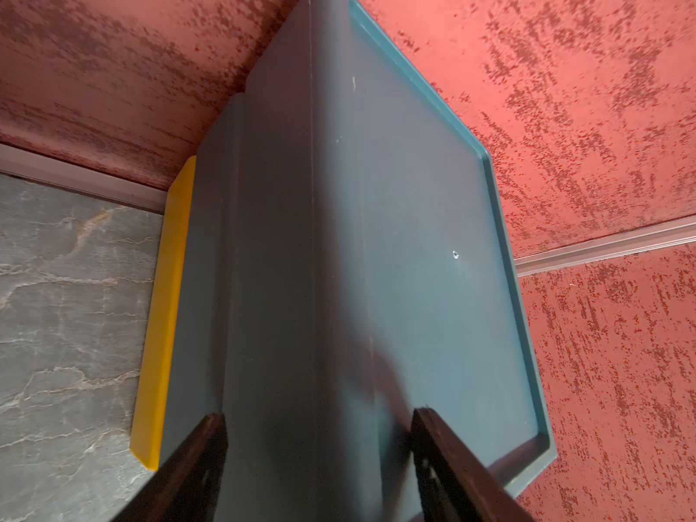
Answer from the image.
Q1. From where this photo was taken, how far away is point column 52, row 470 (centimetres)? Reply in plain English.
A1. Somewhere near 17.3 cm.

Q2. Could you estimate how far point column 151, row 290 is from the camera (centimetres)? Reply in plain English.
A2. Depth: 23.9 cm.

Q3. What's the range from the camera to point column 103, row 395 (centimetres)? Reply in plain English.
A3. The camera is 20.0 cm from point column 103, row 395.

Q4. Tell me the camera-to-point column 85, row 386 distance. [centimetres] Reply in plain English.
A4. I'd estimate 19.4 cm.

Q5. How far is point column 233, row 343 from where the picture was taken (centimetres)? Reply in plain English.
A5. 12.0 cm or so.

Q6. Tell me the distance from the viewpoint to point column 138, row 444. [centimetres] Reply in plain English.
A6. 18.2 cm.

